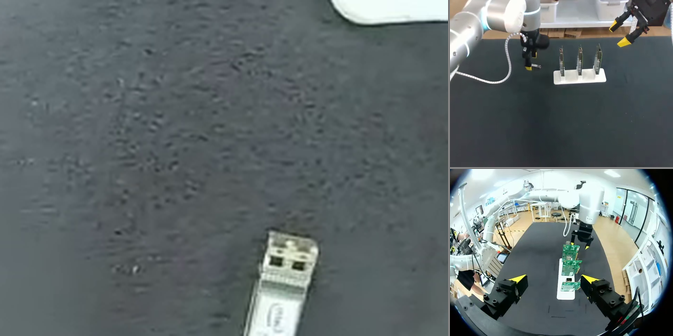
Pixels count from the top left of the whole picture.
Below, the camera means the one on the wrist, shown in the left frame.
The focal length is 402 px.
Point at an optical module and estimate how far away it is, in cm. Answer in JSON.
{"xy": [269, 323], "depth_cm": 11.1}
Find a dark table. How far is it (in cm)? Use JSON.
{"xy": [39, 126], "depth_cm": 11.2}
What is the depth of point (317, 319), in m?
0.12
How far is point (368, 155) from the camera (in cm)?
11.6
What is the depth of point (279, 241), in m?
0.11
